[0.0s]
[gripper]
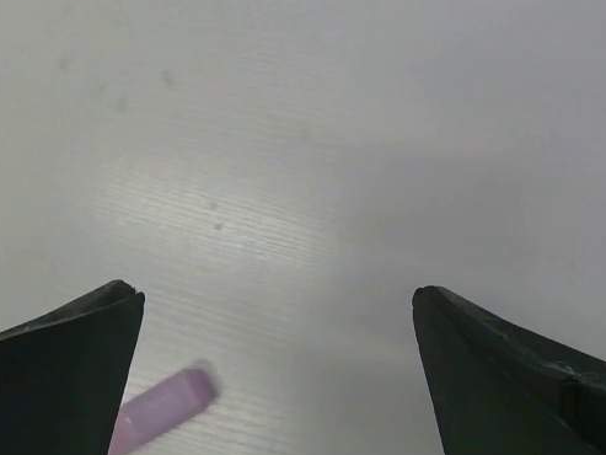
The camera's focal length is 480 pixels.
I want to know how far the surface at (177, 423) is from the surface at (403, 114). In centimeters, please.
20.7 centimeters
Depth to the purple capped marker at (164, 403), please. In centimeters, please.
24.6 centimeters
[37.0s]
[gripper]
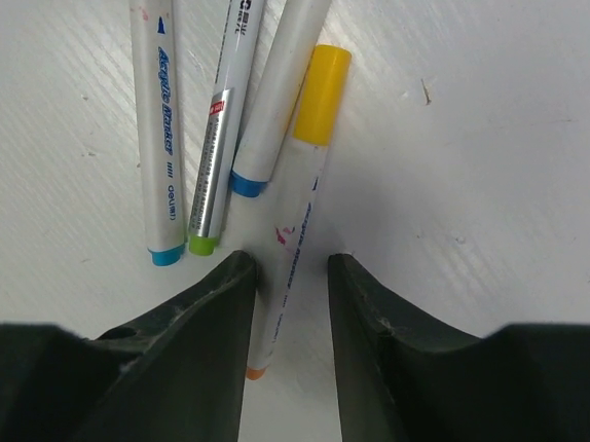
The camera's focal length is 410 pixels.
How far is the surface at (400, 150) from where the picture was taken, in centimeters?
13.8 centimeters
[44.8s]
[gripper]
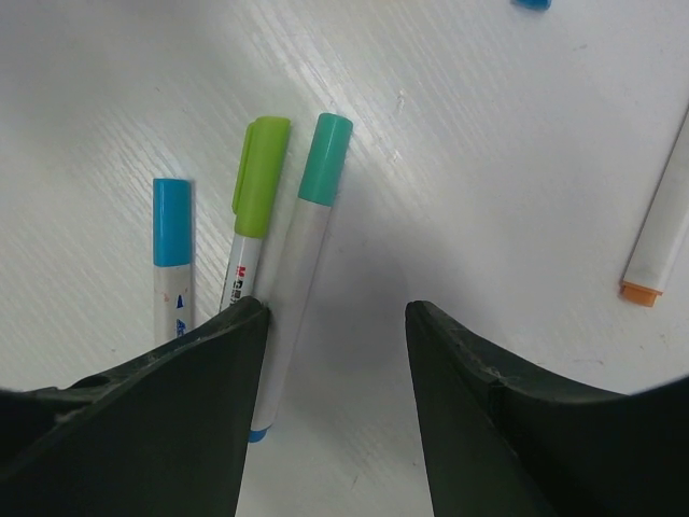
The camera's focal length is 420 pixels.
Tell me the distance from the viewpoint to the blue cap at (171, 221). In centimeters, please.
14.6 centimeters
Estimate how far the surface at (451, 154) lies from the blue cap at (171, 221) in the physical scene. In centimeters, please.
10.1 centimeters
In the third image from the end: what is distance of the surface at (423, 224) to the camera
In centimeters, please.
26.4 centimeters
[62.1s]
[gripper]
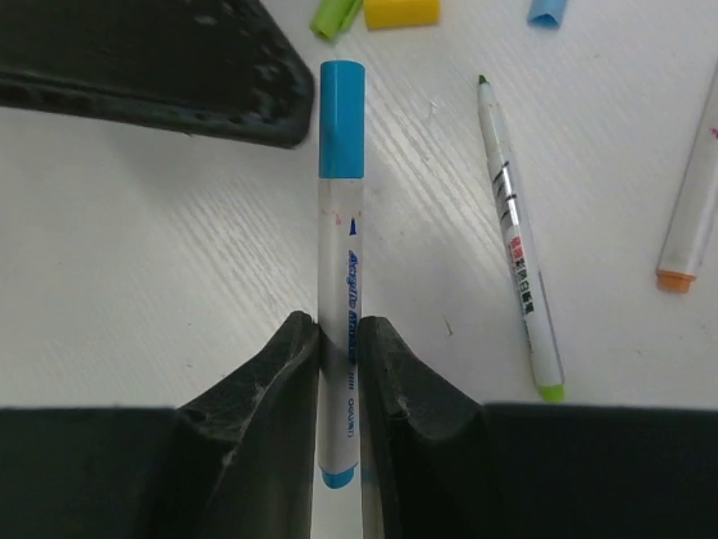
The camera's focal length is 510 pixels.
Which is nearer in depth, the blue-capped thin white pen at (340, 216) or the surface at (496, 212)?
the blue-capped thin white pen at (340, 216)
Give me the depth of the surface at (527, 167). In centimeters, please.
20.2 centimeters
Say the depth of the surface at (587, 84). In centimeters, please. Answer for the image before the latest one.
14.9 centimeters
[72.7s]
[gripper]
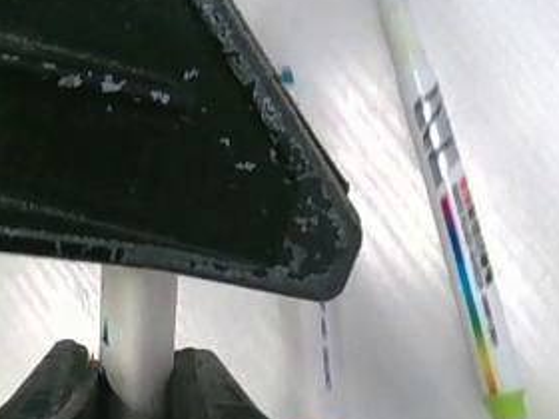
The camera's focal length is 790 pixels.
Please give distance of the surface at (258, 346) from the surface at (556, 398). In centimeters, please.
8.2 centimeters
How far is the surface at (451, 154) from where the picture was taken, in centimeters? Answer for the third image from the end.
15.2 centimeters
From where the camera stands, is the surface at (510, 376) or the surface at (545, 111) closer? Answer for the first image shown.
the surface at (510, 376)
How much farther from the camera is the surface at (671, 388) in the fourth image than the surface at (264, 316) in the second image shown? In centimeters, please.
4.6 centimeters
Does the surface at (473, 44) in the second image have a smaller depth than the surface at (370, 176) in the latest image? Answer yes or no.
yes
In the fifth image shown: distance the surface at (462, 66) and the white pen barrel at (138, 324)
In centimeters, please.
14.4 centimeters
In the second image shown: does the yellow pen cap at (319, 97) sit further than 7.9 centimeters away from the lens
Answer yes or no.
yes
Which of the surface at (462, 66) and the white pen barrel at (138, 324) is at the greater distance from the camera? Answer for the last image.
the surface at (462, 66)
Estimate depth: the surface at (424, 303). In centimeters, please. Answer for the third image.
13.5 centimeters
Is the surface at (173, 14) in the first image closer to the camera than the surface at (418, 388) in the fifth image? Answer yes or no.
no
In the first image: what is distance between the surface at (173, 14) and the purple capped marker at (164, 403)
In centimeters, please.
22.2 centimeters
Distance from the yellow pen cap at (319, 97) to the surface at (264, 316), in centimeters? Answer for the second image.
8.1 centimeters
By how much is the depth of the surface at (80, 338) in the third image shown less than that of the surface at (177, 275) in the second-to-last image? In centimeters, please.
6.6 centimeters
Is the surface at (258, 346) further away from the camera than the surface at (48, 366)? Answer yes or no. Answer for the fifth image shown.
yes
